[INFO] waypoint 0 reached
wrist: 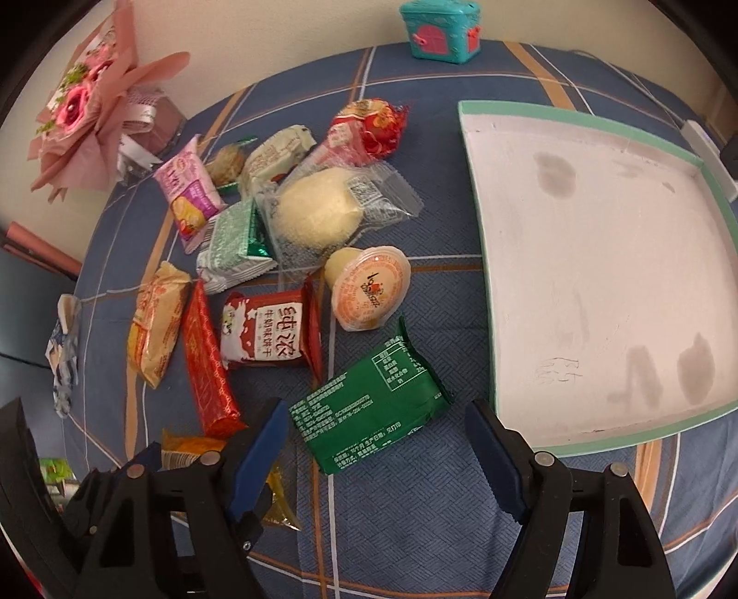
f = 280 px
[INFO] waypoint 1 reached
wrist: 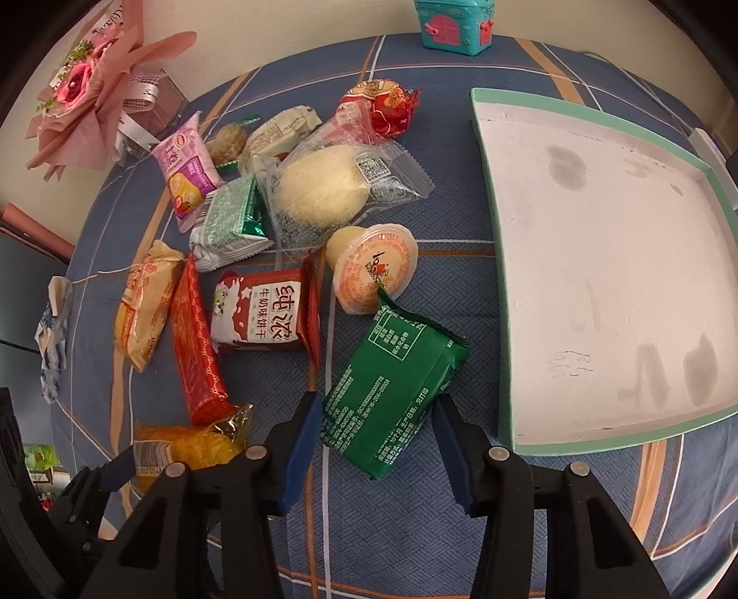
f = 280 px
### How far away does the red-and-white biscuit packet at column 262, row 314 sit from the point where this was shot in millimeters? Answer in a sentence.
It's about 138 mm away.

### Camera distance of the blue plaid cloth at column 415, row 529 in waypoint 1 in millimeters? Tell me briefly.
Roughly 117 mm from the viewpoint.

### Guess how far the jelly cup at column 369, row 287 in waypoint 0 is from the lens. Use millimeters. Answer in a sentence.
That's 140 mm.

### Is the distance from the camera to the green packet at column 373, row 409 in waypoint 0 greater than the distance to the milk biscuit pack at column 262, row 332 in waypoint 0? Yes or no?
No

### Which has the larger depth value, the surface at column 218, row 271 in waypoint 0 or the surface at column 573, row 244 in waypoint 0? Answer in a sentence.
It's the surface at column 218, row 271 in waypoint 0.

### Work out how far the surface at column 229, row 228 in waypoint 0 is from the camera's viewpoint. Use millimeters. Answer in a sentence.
It's about 178 mm away.

